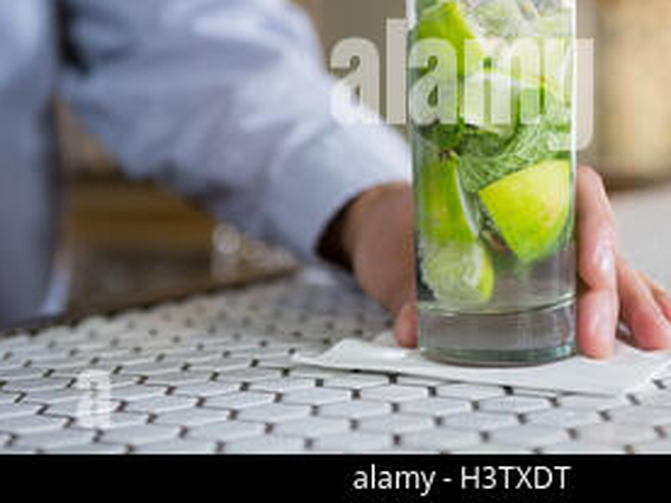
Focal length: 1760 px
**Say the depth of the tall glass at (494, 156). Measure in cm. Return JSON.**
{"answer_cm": 64.5}

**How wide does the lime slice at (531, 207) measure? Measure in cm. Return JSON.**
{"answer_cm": 3.2}

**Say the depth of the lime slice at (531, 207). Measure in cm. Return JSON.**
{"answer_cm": 64.7}

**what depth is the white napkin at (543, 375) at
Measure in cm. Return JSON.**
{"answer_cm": 63.2}

